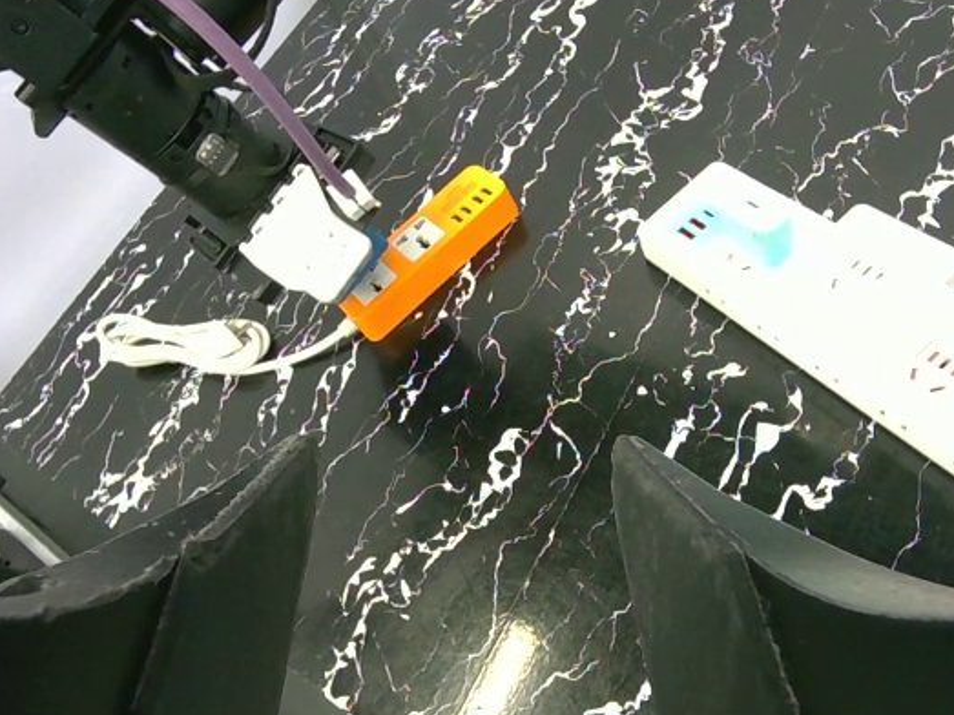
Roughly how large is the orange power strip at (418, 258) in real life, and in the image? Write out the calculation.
Actual size: about 15.6 cm
Opposite edges: (352, 319), (502, 183)
Size in the image = sqrt((502 - 352)^2 + (319 - 183)^2) = 202 px
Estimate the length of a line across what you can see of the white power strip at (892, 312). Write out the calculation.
Actual size: about 9.8 cm
Opposite edges: (836, 393), (941, 244)
Size in the image = sqrt((941 - 836)^2 + (393 - 244)^2) = 182 px
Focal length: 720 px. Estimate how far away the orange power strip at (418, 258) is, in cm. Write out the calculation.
Distance = focal length * actual size / size in the image = 720 * 15.6 / 202 = 55.6 cm
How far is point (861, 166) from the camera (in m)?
0.479
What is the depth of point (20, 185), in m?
0.732
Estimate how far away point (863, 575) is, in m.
0.077
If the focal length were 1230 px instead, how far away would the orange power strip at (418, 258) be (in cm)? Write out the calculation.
Distance = focal length * actual size / size in the image = 1230 * 15.6 / 202 = 95.0 cm
